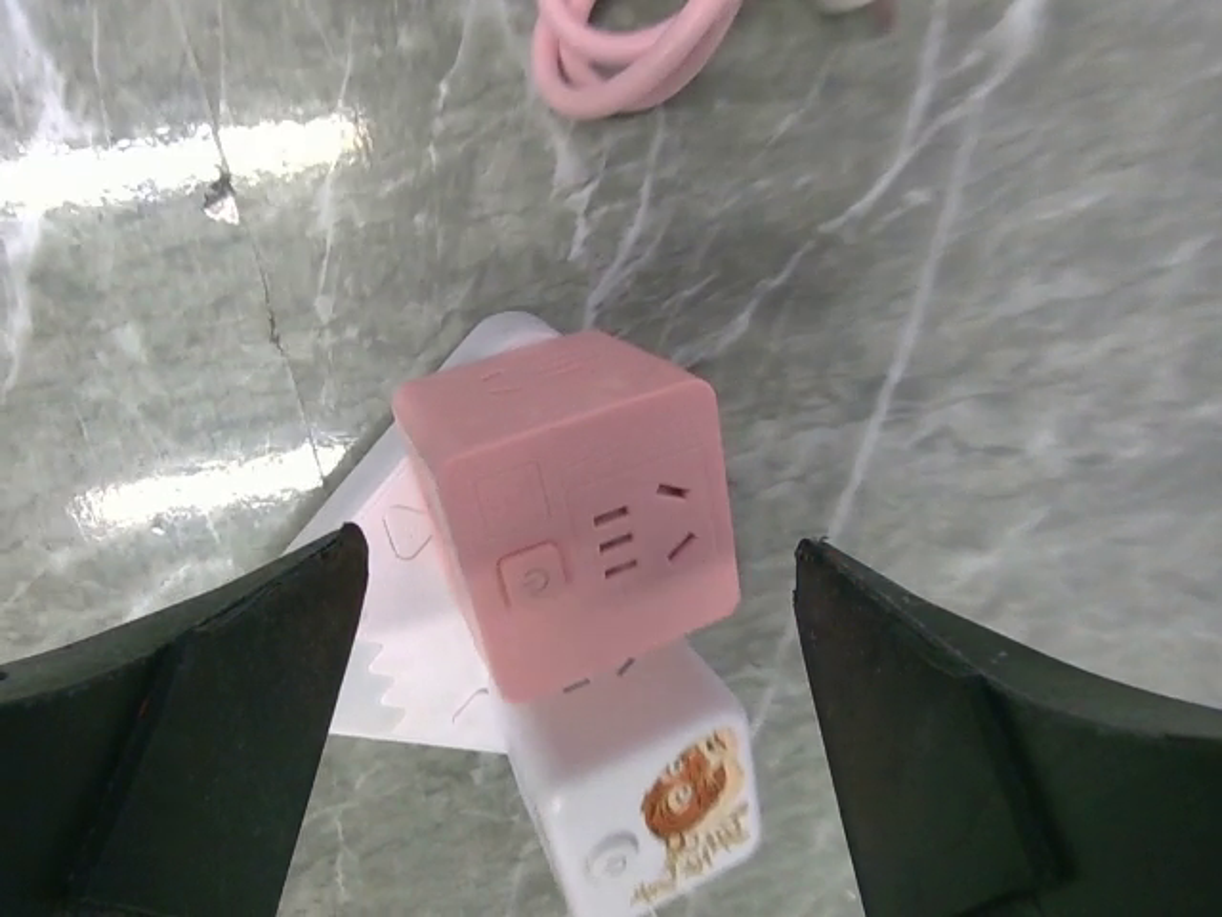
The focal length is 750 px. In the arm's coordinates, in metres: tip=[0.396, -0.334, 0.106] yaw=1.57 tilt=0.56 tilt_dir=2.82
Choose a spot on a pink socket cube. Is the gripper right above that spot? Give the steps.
Pink socket cube: at (569, 463)
Going straight down, the gripper lands at: (578, 550)
Gap right in the picture ≈ -0.001 m
Gap up in the picture ≈ 0.019 m
Picture right, in the arm's axes = (cos(yaw), sin(yaw)) = (cos(1.57), sin(1.57)) = (0.001, 1.000)
Picture up, in the arm's axes = (-sin(yaw), cos(yaw)) = (-1.000, 0.001)
Move = gap right × picture right + gap up × picture up = -0.001 × (0.001, 1.000) + 0.019 × (-1.000, 0.001) = (-0.019, -0.001) m
Goal = tip + move = (0.396, -0.334) + (-0.019, -0.001) = (0.377, -0.335) m
Length of the move = √((-0.019)² + (-0.001)²) = 0.019 m
Lined up (within 0.02 m)? 0.019 < 0.02, so yes
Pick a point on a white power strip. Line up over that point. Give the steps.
White power strip: at (413, 688)
Going straight down, the gripper lands at: (578, 550)
Gap right in the picture ≈ -0.041 m
Gap up in the picture ≈ -0.067 m
Picture right, in the arm's axes = (cos(yaw), sin(yaw)) = (cos(1.57), sin(1.57)) = (0.001, 1.000)
Picture up, in the arm's axes = (-sin(yaw), cos(yaw)) = (-1.000, 0.001)
Move = gap right × picture right + gap up × picture up = -0.041 × (0.001, 1.000) + (-0.067) × (-1.000, 0.001) = (0.067, -0.041) m
Goal = tip + move = (0.396, -0.334) + (0.067, -0.041) = (0.463, -0.375) m
Length of the move = √(0.067² + (-0.041)²) = 0.079 m
Lined up to begin with (within 0.02 m)? 0.079 ≥ 0.02, so no
